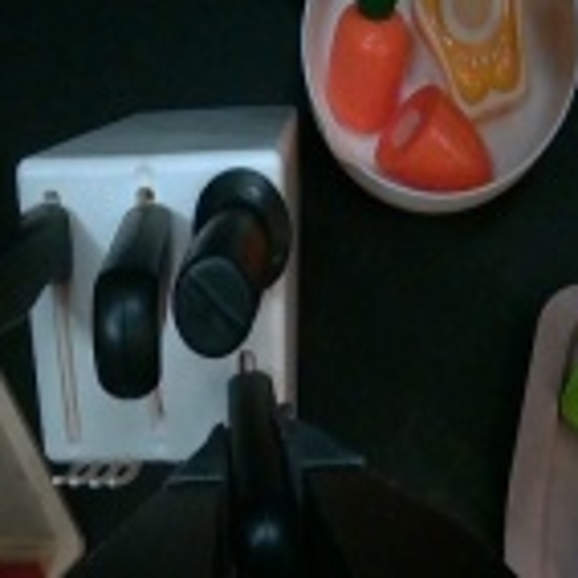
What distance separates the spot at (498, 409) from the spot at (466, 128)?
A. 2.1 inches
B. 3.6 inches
B. 3.6 inches

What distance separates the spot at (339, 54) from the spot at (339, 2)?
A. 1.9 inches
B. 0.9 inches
B. 0.9 inches

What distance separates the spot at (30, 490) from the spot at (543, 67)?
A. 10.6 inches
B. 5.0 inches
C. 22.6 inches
A. 10.6 inches

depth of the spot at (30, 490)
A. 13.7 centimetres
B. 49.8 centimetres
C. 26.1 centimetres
C. 26.1 centimetres

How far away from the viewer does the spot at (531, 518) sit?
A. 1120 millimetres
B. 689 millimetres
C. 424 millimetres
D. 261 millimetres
D. 261 millimetres

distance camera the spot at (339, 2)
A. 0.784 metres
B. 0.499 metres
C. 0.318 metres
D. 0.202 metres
C. 0.318 metres

